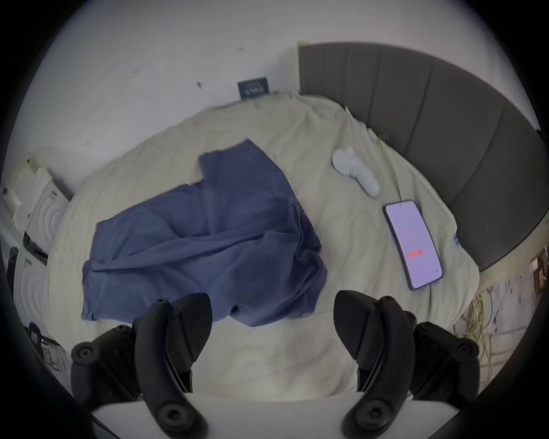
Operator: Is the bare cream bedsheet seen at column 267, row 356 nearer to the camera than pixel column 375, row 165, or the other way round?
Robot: bare cream bedsheet seen at column 267, row 356
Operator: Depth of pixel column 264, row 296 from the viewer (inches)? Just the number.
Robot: 6.9
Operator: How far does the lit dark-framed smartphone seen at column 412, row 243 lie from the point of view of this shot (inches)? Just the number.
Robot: 8.4
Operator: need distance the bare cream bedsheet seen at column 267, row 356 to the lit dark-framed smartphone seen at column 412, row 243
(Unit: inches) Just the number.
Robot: 11.4
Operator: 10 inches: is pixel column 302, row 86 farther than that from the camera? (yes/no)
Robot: Yes.
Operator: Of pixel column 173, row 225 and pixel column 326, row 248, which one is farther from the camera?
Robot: pixel column 173, row 225
